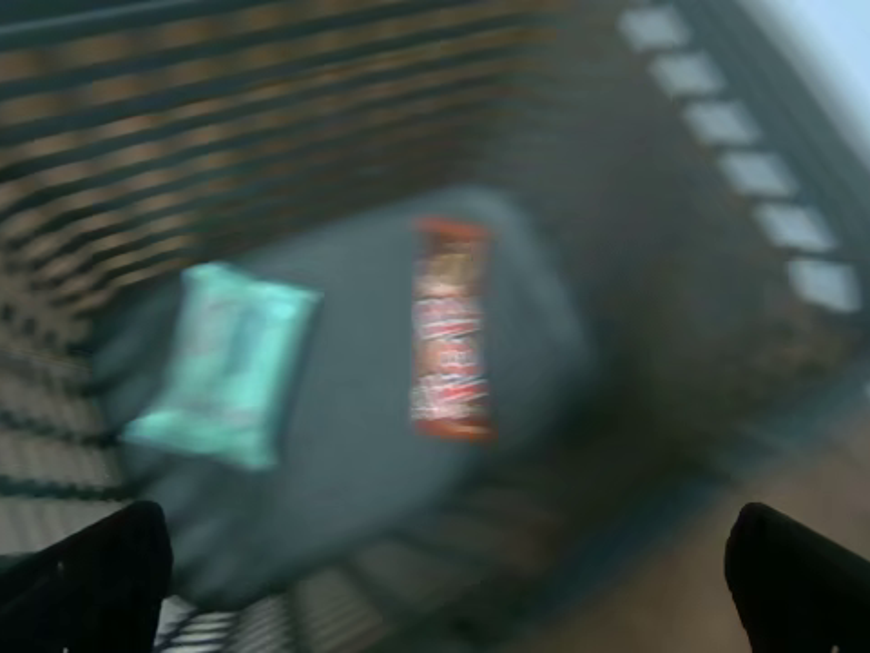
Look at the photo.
**Question:** Which way is the teal packet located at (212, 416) from the gripper, left or right?
**Answer:** left

**Question:** What's the approach-axis offset to the teal packet from the fingertips? Round it. Don't use digits.
**Answer:** twenty-five centimetres

